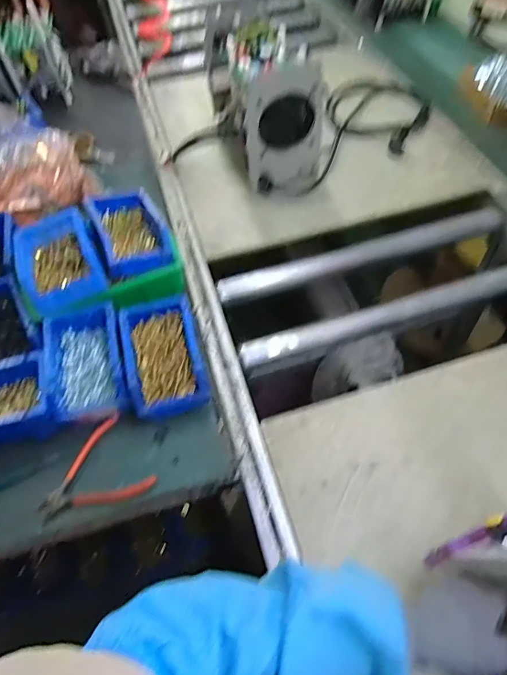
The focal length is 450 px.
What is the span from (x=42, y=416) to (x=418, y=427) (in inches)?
20.19

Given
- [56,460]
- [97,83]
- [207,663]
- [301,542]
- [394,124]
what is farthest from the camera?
[97,83]

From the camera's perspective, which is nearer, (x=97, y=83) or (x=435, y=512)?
(x=435, y=512)

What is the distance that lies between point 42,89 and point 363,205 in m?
0.887

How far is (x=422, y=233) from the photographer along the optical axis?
0.864 meters

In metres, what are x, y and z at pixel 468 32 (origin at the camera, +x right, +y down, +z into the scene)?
(0.645, -0.916, 1.337)

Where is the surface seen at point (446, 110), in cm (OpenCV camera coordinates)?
(46.3, -54.4, 106.7)

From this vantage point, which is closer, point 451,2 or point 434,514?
point 434,514

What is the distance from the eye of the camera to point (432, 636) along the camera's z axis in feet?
1.155

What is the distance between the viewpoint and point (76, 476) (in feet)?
2.002

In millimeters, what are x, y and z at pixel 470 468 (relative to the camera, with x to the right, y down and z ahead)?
(293, 177, 593)

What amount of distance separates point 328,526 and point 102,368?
39.8 cm

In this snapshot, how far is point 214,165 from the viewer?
1006 millimetres

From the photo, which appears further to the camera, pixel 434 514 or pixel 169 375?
pixel 169 375

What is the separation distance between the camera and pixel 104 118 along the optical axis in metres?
1.184

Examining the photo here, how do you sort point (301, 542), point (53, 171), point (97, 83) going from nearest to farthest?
point (301, 542)
point (53, 171)
point (97, 83)

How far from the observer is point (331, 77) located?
1119 mm

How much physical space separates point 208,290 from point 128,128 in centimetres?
60.5

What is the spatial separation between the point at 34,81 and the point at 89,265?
0.776m

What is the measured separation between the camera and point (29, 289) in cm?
68.9

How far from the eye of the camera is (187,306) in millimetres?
674

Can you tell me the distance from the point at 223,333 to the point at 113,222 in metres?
0.268

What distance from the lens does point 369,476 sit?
0.600 metres
